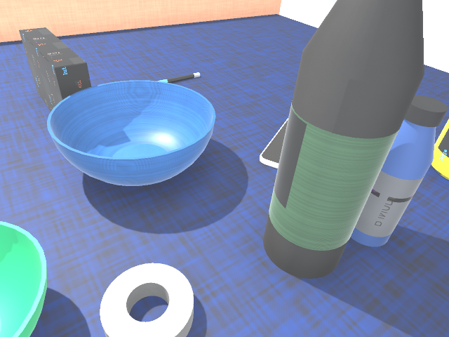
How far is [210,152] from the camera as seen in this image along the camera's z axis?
17.44 inches

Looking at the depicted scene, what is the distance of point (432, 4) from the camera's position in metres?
2.11

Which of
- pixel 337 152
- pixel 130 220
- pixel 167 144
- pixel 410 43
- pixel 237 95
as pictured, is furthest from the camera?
pixel 237 95

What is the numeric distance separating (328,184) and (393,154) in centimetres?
8.4

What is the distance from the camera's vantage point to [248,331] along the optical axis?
25.3cm

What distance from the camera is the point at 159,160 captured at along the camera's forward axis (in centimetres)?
31.2

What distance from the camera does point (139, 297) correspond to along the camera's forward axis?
0.27m

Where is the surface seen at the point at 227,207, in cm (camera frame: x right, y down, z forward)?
(0.4, 4.3, 36.0)

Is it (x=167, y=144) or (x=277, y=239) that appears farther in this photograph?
(x=167, y=144)

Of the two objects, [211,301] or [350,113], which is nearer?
[350,113]

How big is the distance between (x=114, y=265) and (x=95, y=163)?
0.10 m

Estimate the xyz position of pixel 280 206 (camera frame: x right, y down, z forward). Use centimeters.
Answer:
(4.6, 3.2, 27.0)

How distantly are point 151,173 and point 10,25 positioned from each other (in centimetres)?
65.6

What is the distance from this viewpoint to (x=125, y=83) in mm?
437

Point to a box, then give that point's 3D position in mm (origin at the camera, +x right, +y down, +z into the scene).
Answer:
[53,66], at (-200, -120, 380)

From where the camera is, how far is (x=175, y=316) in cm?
23.9

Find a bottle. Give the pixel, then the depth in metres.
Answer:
(400, 172), 0.273 metres

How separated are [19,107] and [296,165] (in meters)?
0.47

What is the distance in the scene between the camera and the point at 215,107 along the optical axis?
1.801 feet
